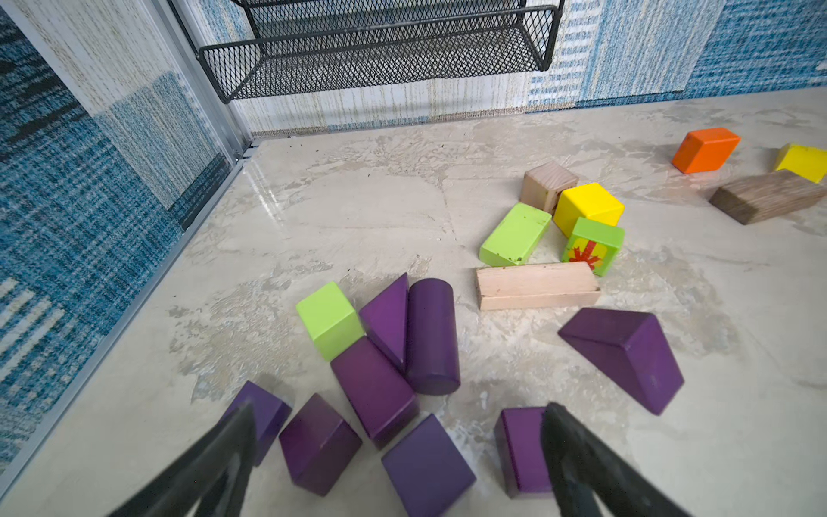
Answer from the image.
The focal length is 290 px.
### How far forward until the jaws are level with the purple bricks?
About 4.5 centimeters

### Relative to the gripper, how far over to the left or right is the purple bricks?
1.0 centimeters to the left

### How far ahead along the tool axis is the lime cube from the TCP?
About 7.7 centimeters

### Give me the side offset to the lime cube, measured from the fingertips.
4.3 centimeters to the left

